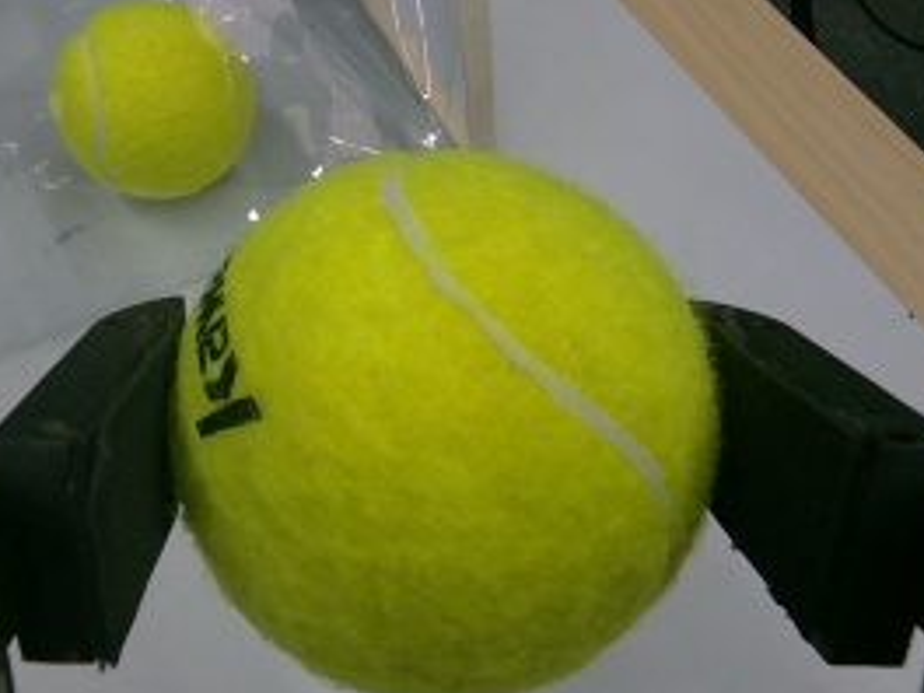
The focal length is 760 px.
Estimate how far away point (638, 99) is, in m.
0.330
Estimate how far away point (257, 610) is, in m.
0.079
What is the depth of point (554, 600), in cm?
7.0
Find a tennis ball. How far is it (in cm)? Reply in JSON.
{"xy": [446, 435], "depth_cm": 6.9}
